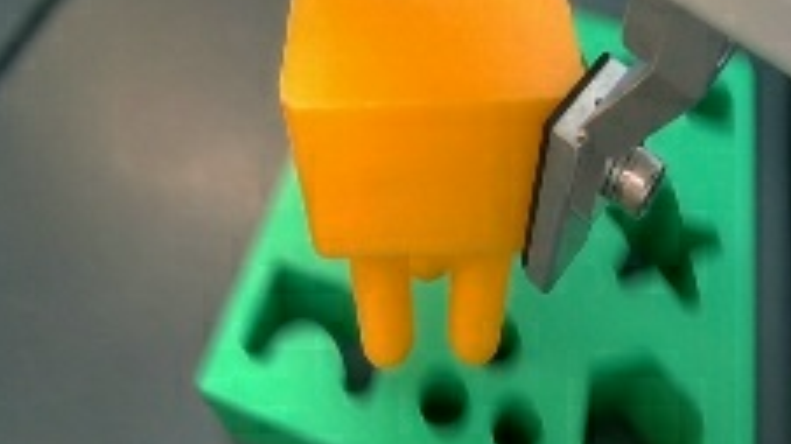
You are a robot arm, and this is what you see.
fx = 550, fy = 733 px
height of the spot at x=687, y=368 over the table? around 48 millimetres
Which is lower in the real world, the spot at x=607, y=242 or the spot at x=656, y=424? the spot at x=656, y=424
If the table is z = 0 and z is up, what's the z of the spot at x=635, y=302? around 48 millimetres
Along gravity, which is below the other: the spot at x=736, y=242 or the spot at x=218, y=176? the spot at x=218, y=176
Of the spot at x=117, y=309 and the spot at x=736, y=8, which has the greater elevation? the spot at x=736, y=8
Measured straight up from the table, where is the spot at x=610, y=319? around 48 millimetres
